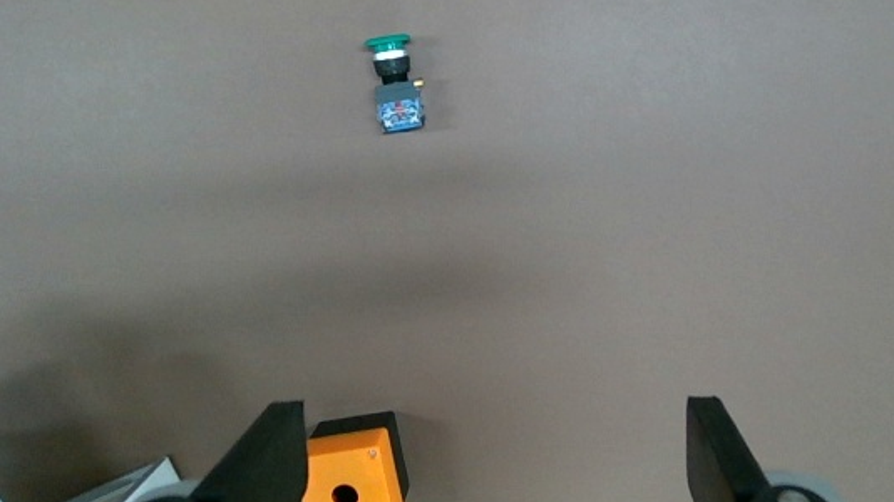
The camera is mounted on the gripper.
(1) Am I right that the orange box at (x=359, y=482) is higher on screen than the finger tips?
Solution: no
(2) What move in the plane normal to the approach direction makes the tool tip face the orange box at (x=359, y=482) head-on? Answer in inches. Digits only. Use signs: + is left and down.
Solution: [5.3, 9.3]
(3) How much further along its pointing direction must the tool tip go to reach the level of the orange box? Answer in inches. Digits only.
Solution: 13.5
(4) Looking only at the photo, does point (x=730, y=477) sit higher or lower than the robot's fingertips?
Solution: lower
